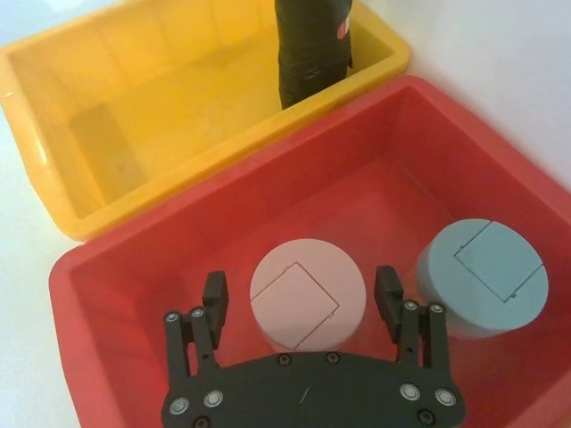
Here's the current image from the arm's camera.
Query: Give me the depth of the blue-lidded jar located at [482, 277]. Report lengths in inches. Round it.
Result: 6 inches.
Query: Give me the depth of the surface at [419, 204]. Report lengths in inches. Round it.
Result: 10 inches.
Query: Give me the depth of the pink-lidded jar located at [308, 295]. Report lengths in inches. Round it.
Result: 6 inches.
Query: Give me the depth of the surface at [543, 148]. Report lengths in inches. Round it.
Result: 7 inches.
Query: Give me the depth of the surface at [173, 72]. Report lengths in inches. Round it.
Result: 13 inches.
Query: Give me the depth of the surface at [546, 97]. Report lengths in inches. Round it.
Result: 7 inches.
